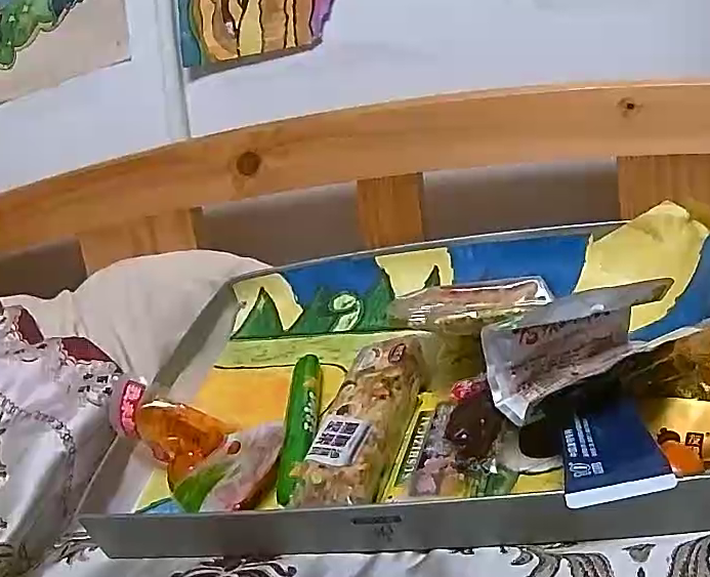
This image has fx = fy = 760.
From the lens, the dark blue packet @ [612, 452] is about 30.0 centimetres away.
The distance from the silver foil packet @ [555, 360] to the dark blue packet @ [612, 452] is 7.7 centimetres.
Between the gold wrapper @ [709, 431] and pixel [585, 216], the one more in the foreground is the gold wrapper @ [709, 431].
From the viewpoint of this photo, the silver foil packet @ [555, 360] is 36.9 centimetres away.
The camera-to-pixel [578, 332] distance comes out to 36.9 centimetres.
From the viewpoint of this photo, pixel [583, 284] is 48.7 centimetres away.
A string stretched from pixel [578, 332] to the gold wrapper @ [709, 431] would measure 8.8 centimetres.
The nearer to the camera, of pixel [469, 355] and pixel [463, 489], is pixel [463, 489].
